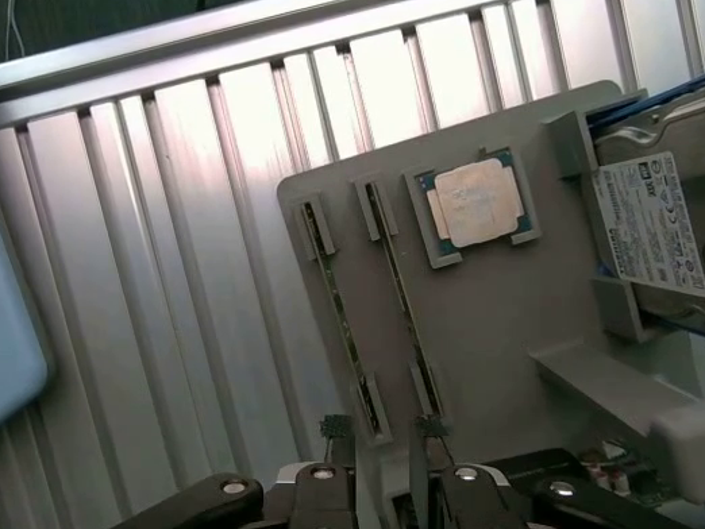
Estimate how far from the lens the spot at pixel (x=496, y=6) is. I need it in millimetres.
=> It's roughly 310 millimetres from the lens.
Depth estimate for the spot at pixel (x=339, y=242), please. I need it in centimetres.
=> It's about 30.9 centimetres away.
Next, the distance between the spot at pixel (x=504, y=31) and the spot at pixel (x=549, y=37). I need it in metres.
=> It's about 0.027 metres.
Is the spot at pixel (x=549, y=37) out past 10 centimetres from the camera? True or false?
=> true
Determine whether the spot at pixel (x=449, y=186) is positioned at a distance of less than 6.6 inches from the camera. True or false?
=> false
